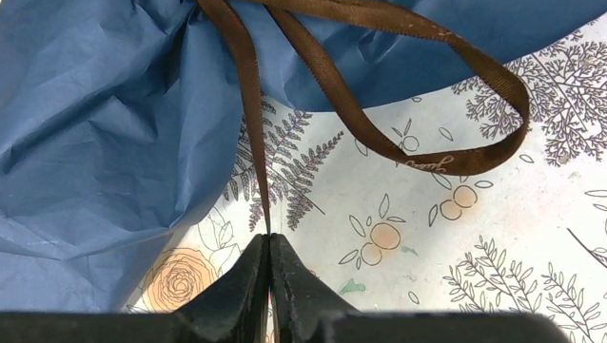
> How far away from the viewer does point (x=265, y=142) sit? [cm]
around 19.1cm
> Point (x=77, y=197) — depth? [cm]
around 13.2cm
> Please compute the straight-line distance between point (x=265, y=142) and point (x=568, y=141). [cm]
around 12.5cm
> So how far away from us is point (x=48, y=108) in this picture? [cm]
around 12.7cm
